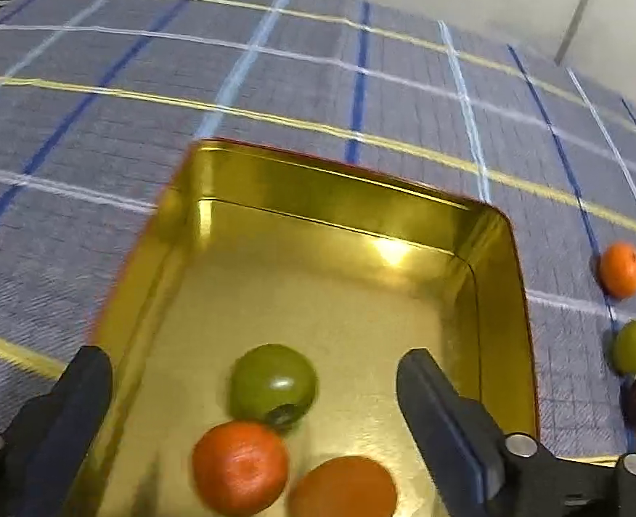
Question: Is pixel (141, 421) more than 9.2 centimeters from where the picture was taken? Yes or no?
Answer: yes

Question: Quick one: depth of pixel (409, 33)? Round it.
Answer: 47 centimeters

Question: how far is it pixel (141, 421) to pixel (522, 295)
Round it.
Answer: 18 centimeters

Question: How far back from the lens is pixel (491, 253)? Round it.
Answer: 24 centimeters

Question: Can you estimate how far pixel (216, 89) is from pixel (491, 253)? Round it.
Answer: 24 centimeters

Question: Tell me how far into the scene pixel (492, 160) sits, measured from the camera. Round it.
Answer: 34 centimeters

